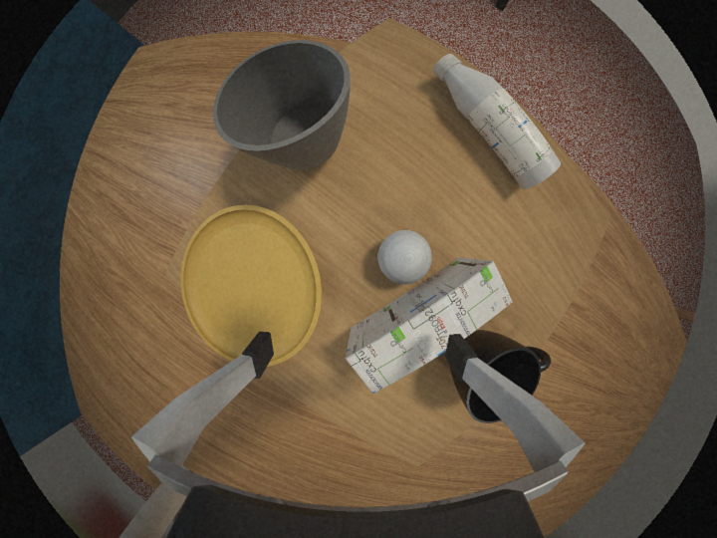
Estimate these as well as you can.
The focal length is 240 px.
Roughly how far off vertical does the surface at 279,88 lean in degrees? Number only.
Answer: 11
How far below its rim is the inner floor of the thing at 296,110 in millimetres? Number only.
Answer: 77
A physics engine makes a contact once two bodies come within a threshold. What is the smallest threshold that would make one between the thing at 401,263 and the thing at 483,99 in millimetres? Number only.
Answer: 112
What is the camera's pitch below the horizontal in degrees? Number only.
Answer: 85
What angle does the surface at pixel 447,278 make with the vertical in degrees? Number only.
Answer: 0
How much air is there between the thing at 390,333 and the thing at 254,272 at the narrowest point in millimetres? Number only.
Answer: 30
